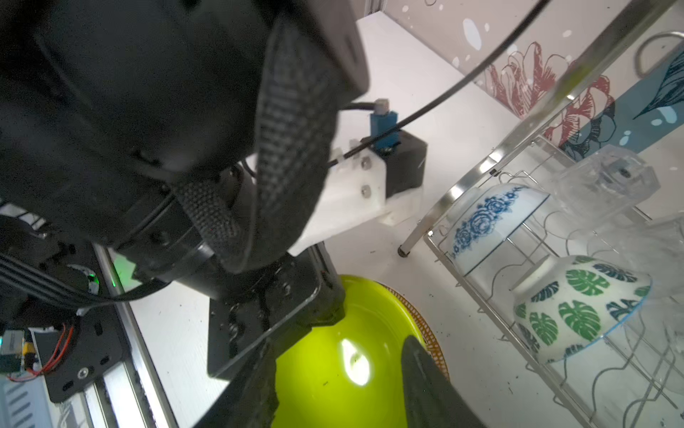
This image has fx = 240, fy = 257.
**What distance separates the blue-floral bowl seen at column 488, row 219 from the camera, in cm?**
22.7 cm

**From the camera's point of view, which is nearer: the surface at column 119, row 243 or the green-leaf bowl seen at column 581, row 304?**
the surface at column 119, row 243

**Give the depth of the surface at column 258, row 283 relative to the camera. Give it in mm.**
121 mm

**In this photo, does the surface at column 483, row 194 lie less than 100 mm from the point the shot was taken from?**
nope

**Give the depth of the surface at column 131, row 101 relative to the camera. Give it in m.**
0.046 m

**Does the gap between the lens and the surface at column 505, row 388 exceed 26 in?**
nope

